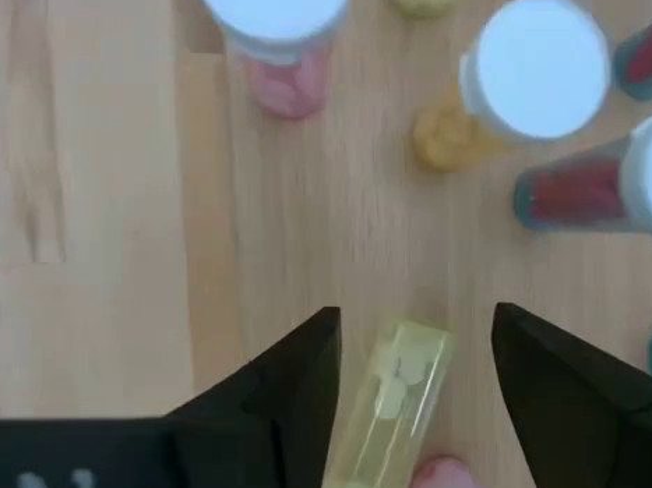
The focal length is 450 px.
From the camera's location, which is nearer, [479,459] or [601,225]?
[601,225]

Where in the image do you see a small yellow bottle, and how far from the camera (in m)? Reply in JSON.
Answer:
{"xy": [399, 392], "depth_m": 0.141}

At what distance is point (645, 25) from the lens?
142mm

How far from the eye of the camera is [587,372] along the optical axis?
6.6 cm

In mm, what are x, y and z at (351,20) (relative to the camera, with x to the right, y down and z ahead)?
(8, -69, 139)

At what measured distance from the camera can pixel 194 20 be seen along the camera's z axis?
183 millimetres

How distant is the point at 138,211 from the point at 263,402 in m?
0.140

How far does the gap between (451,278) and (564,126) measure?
0.232ft

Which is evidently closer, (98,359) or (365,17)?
(365,17)

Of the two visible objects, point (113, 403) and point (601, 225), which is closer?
point (601, 225)

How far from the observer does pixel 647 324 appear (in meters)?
0.145

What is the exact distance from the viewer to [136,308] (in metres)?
0.183

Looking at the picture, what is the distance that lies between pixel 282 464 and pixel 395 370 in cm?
8.2

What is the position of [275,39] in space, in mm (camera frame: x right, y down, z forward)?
(-8, -35, 79)

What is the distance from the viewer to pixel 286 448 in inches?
2.59

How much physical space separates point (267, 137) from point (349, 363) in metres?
0.074

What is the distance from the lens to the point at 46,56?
7.13 inches

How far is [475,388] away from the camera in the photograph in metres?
0.143
